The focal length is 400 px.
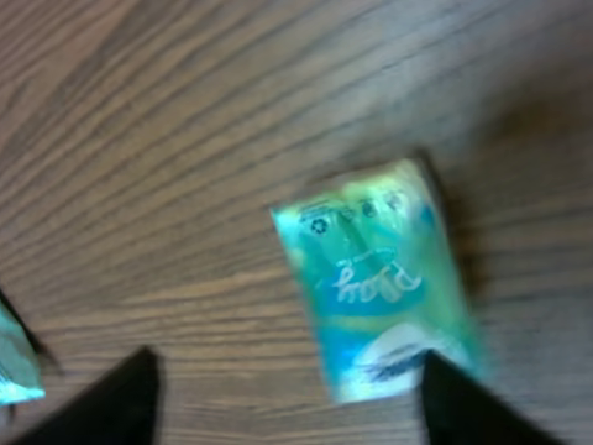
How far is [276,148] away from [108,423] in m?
0.111

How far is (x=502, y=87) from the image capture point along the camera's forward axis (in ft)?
0.397

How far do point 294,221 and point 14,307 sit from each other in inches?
9.34

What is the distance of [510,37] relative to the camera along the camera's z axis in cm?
11.6

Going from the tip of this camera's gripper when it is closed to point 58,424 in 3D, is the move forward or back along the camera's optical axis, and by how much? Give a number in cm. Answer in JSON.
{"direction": "back", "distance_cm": 3.4}

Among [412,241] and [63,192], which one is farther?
[63,192]

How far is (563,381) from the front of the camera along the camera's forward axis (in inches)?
5.73

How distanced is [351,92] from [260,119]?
0.037m

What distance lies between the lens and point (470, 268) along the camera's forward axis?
0.144 meters

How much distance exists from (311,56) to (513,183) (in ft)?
0.261

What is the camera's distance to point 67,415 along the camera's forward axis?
6.3cm

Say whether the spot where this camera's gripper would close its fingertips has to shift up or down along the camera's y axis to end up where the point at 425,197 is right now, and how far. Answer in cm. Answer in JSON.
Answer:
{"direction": "up", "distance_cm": 4.2}

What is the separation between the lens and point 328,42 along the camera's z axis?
13.5 centimetres

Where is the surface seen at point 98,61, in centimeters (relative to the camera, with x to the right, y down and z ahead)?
(-8.5, -6.9, 17.2)

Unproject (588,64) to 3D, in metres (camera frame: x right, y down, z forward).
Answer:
(0.083, -0.045, 0.111)

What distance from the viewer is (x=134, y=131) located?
0.582 feet

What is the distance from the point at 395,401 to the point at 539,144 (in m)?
0.120

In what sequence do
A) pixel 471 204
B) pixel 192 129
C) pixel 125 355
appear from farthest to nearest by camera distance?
1. pixel 125 355
2. pixel 192 129
3. pixel 471 204

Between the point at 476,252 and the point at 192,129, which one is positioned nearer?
the point at 476,252

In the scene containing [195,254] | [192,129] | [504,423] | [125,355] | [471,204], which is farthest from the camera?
[125,355]

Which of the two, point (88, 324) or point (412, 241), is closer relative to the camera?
point (412, 241)

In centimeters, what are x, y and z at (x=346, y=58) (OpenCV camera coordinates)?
(1.7, -5.5, 13.5)

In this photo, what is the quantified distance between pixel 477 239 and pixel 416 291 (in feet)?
0.127

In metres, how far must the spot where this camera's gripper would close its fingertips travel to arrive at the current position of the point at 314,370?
0.099

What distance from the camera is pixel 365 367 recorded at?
0.126 m

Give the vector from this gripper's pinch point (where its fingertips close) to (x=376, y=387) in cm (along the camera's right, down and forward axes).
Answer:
(2.5, 1.8, 3.3)

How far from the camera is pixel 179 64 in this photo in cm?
15.8
